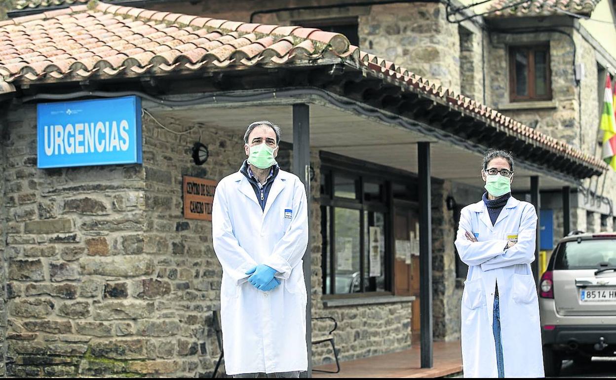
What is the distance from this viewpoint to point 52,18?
11.7 metres

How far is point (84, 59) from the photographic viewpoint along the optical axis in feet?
30.2

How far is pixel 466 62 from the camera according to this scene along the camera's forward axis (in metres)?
18.6

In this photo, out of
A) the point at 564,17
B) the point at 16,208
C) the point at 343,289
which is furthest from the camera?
the point at 564,17

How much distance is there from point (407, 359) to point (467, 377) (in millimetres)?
7518

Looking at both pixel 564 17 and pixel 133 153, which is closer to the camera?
pixel 133 153

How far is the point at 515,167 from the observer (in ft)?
50.5

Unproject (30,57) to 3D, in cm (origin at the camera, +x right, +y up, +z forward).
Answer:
(-258, 123, 974)

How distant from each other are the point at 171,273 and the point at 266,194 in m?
4.11

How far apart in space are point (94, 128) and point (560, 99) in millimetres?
13044

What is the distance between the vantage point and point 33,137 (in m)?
9.89

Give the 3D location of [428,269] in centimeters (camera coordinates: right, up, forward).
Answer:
(140, -92, 1214)

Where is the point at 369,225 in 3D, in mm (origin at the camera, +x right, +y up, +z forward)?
(895, -517, 15102)

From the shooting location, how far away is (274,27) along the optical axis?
30.2ft

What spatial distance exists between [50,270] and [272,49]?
3114 mm

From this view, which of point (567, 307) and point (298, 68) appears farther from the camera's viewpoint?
point (567, 307)

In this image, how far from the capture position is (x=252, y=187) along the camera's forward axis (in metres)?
6.01

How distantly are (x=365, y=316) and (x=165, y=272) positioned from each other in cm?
503

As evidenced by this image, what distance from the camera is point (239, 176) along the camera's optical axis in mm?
6008

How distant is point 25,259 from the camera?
32.4 ft

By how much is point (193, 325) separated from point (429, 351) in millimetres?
3167

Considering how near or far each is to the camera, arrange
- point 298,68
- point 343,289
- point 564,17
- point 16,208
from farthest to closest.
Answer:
point 564,17, point 343,289, point 16,208, point 298,68

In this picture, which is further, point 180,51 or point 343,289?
point 343,289
